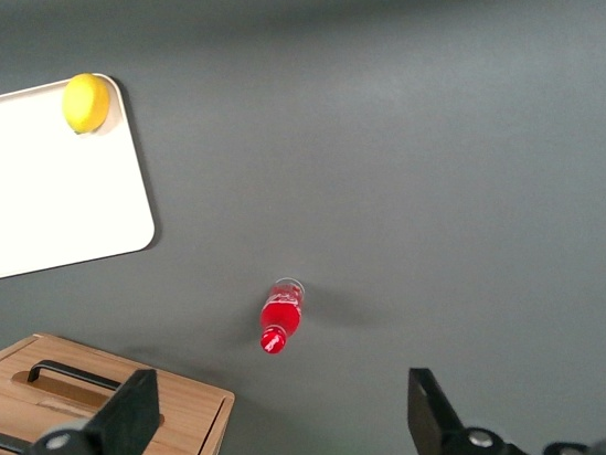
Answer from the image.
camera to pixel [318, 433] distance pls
68.9 centimetres
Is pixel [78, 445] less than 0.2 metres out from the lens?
yes
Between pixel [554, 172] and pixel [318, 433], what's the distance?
54.5 centimetres
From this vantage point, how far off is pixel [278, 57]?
60.7 centimetres
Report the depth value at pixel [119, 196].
64.2 centimetres
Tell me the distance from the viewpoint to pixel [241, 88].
61.5 centimetres
